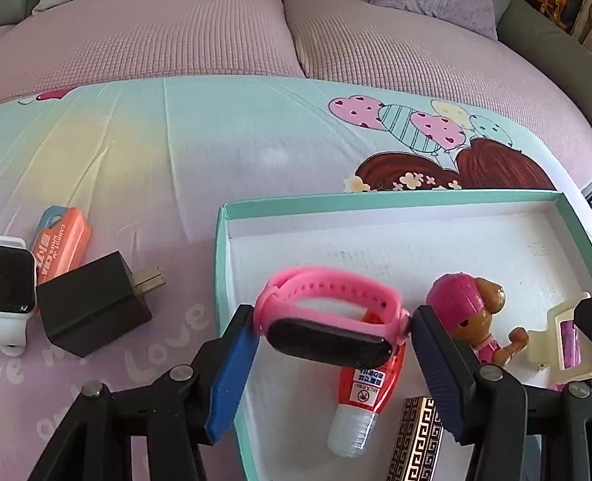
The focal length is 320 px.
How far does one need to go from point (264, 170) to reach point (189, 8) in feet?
1.357

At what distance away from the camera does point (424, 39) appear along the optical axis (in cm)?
44.9

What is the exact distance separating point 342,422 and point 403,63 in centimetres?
44.7

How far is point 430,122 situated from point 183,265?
266 millimetres

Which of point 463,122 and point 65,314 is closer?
point 65,314

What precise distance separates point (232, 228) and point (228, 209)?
0.60 inches

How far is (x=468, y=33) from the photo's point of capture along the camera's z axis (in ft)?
1.905

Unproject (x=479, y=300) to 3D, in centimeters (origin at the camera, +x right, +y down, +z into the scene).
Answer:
(9.1, 3.1, 13.8)

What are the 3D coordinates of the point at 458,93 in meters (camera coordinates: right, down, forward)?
(0.236, -0.219, 0.393)

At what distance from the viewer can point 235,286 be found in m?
0.169

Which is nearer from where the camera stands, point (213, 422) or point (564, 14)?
point (213, 422)

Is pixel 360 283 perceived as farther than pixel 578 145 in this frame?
No

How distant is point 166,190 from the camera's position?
0.199 meters

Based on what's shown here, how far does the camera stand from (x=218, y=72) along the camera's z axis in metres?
0.324

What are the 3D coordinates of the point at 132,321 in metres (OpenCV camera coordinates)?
(-0.084, 0.041, 0.143)

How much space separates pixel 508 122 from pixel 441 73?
0.130 meters

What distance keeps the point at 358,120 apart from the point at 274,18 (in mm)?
357

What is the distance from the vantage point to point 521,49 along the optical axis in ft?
2.192

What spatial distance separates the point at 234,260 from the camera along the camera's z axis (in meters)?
0.177

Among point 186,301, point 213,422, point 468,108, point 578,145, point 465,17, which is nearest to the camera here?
point 213,422

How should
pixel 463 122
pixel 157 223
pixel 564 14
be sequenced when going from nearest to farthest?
pixel 157 223
pixel 463 122
pixel 564 14

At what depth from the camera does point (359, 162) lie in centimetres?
23.7

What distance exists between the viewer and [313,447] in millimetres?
130
